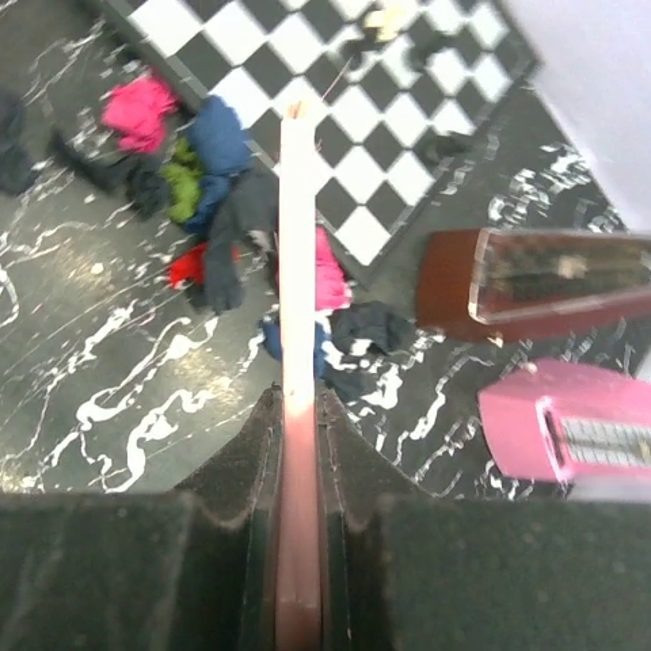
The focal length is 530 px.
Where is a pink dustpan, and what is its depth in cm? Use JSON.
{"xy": [560, 421], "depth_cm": 46.4}
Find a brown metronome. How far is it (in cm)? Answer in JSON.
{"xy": [528, 284], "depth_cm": 40.5}
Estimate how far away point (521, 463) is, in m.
0.50
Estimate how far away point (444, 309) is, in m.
0.46
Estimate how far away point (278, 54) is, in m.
0.41
